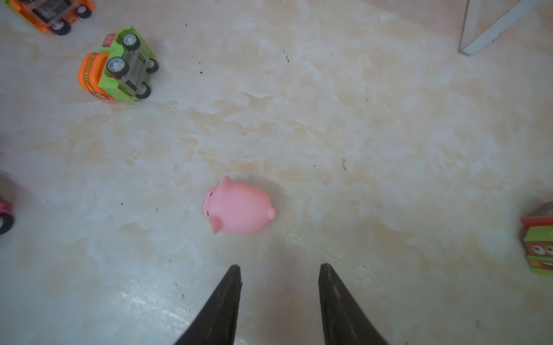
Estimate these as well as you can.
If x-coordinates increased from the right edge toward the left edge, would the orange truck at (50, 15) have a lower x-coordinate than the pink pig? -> no
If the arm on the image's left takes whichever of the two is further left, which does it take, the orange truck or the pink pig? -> the orange truck
